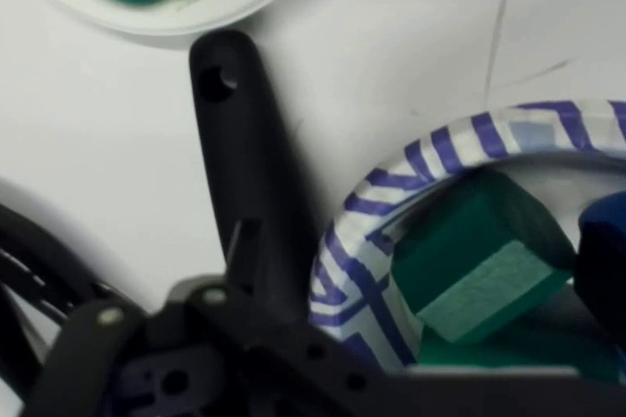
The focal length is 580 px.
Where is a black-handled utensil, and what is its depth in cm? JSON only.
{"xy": [256, 180], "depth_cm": 19.1}
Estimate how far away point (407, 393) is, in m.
0.081
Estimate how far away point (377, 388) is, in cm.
8.3
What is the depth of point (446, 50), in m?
0.183
